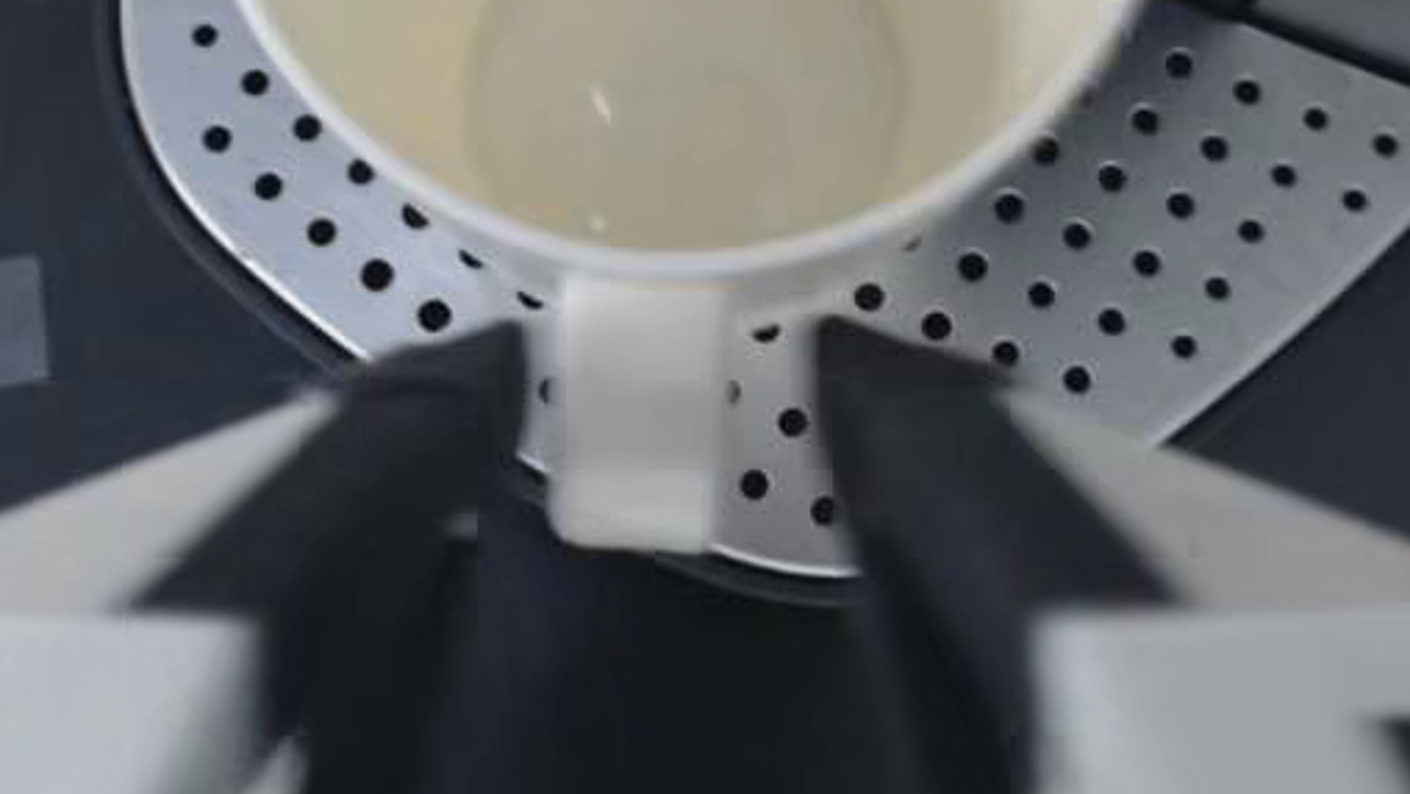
Tell me how wide the handle at (639, 348) is. Roughly is fine. Don't use digits.
Fourteen millimetres.
At what distance from the camera does the handle at (639, 348) appear? Roughly is fine. Don't use digits.
One hundred thirty-nine millimetres.
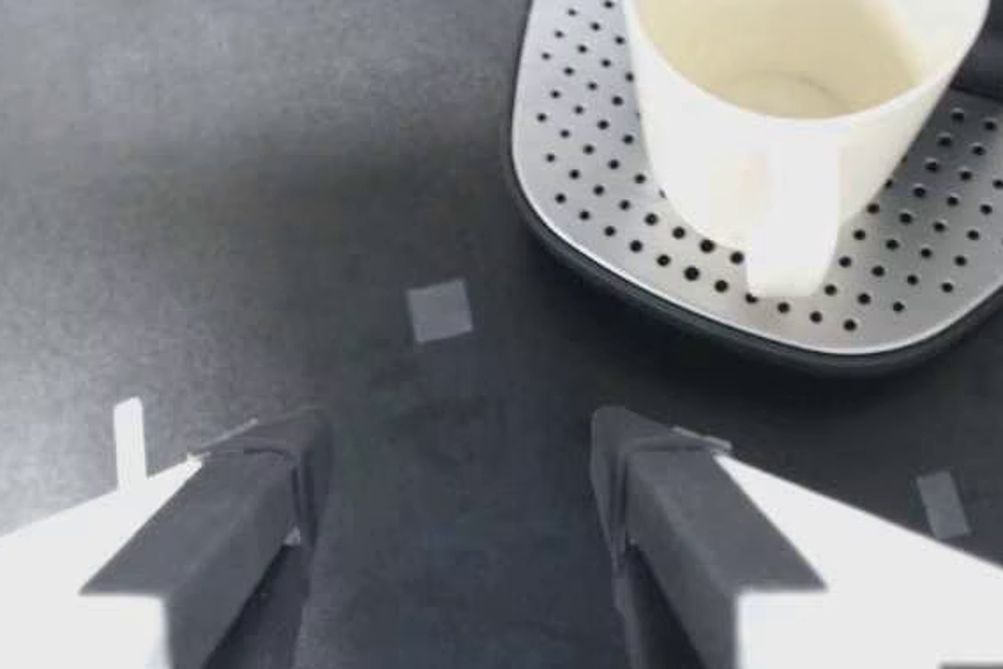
At what distance from the camera does the handle at (791, 248) appear? Roughly is fine. Don't use digits.
Two hundred fifty-five millimetres.
